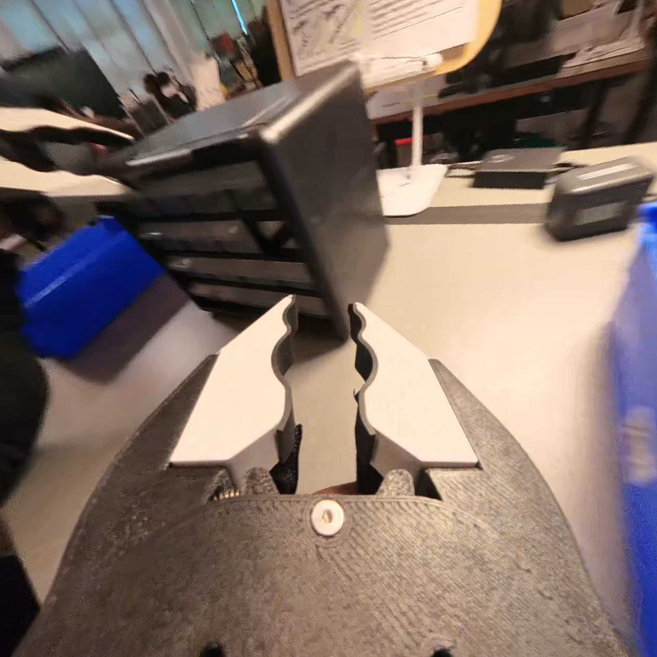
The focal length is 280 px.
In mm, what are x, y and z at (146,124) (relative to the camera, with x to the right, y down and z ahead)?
(-1165, -1303, 1763)

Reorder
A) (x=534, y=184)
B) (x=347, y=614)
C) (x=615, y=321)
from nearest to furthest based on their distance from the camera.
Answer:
(x=347, y=614), (x=615, y=321), (x=534, y=184)

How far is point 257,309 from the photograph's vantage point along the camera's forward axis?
372 mm

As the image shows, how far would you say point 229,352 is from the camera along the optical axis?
9.6 cm

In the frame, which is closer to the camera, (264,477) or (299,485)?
(264,477)

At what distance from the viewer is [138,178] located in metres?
0.25

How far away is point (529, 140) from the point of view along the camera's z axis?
164.5cm

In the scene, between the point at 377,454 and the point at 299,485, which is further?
the point at 299,485

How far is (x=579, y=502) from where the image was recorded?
17.8cm

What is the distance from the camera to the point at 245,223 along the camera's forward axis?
0.25 m

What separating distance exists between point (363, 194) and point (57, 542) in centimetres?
46.3

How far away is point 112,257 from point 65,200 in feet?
0.99

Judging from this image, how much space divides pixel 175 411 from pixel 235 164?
0.18 m

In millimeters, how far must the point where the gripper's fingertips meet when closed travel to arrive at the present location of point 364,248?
177

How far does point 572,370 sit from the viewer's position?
229 mm

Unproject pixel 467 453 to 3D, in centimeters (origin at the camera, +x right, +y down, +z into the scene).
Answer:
(3.4, 3.0, 6.6)

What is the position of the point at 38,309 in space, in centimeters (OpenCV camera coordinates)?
(-44.7, -3.0, 42.5)

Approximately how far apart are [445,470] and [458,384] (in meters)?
0.03

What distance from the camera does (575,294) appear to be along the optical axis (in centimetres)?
27.2

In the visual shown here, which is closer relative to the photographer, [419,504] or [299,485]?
[419,504]

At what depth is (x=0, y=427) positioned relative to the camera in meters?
0.30

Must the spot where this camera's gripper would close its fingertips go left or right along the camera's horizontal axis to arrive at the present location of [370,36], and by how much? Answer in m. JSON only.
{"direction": "right", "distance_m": 0.062}

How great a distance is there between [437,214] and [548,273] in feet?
0.61

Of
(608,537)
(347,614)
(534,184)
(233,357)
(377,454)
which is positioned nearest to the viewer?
(347,614)

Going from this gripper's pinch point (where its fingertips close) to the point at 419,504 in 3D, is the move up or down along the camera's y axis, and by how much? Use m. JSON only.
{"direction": "down", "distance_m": 0.048}

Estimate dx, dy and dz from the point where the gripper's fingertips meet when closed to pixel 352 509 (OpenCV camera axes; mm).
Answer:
(6, 49, -101)

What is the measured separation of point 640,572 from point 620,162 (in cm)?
35.5
